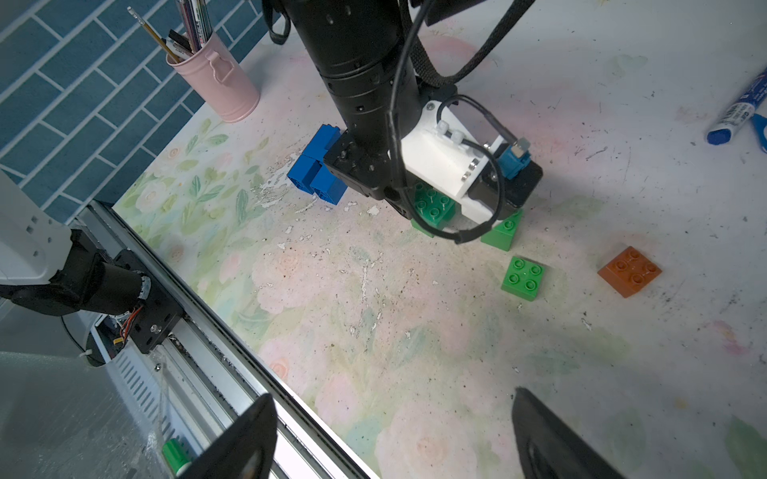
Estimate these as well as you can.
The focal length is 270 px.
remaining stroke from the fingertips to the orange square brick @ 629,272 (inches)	5.9
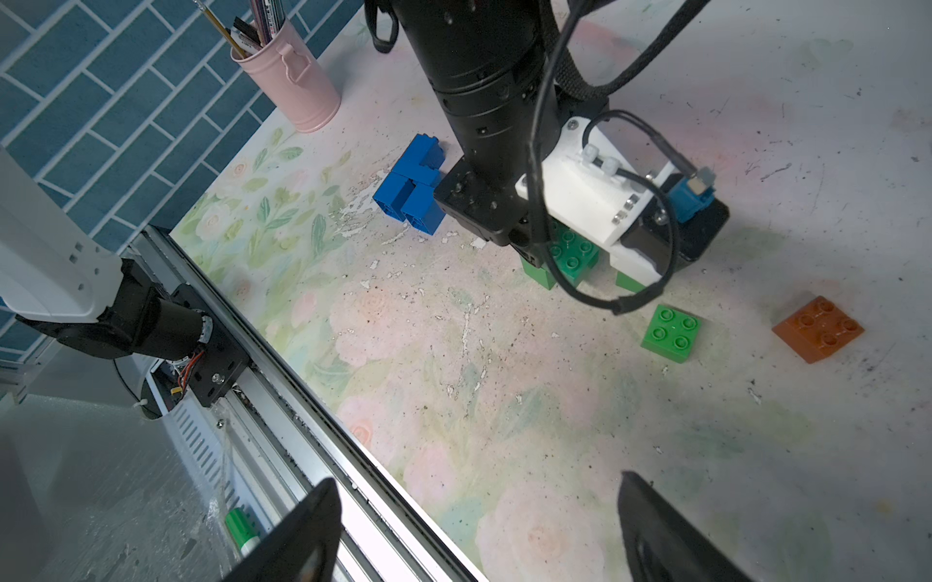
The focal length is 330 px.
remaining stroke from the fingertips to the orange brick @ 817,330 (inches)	5.2
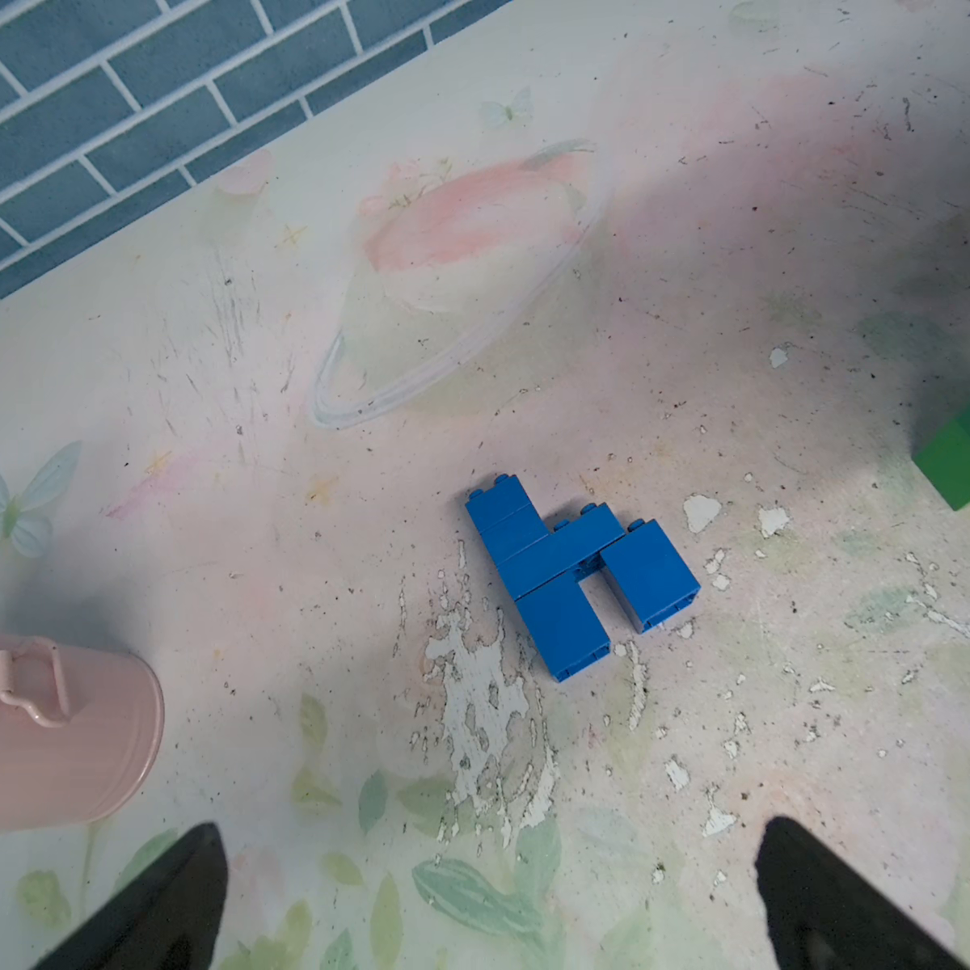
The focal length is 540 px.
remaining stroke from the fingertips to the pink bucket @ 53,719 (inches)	4.9
